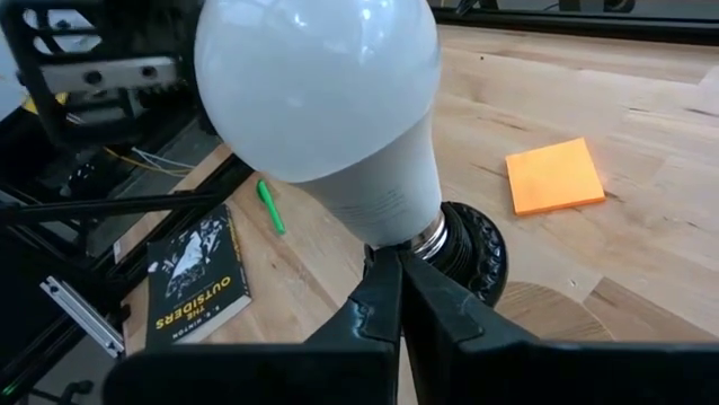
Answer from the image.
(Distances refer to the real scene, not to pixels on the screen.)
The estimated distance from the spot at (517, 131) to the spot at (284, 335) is 34.9 cm.
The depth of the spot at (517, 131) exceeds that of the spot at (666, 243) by 13.7 cm.
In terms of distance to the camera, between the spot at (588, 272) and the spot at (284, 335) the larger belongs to the spot at (284, 335).
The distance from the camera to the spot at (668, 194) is 29.6 cm.
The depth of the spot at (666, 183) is 30.2 cm.
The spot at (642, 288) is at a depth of 26.7 cm.
